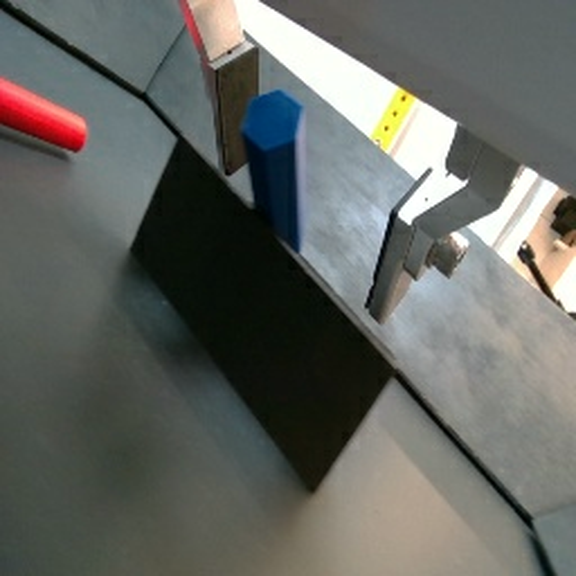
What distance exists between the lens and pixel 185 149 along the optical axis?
15.6 centimetres

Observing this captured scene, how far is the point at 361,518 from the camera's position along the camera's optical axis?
0.143 meters

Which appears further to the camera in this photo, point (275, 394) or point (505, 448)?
point (505, 448)

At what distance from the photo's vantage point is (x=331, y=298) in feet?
0.432

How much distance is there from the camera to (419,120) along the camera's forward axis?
55.4 cm

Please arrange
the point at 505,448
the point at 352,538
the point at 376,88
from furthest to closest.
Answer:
the point at 376,88 → the point at 505,448 → the point at 352,538

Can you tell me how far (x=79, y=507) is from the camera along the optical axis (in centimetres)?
7.6

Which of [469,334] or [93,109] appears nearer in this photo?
[93,109]

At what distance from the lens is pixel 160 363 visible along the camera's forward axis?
0.127 meters

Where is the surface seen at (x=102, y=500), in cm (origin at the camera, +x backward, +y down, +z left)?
(-8.0, 3.6, 4.1)

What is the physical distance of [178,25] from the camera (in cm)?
51.8

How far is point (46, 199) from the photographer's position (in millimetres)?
149

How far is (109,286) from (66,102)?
0.586 feet

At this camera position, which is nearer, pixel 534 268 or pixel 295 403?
pixel 295 403

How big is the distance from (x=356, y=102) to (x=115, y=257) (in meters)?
0.520

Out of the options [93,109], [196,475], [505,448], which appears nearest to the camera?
[196,475]

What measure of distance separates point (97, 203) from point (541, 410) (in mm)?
405

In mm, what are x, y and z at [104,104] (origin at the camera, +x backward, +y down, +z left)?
(-319, -127, 161)

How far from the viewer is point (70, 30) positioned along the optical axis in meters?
0.360

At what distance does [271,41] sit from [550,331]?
0.527 meters

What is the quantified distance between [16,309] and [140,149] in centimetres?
22.4

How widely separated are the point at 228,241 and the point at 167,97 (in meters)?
0.388

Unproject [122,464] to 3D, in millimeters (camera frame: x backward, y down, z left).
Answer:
(-89, 33, 40)
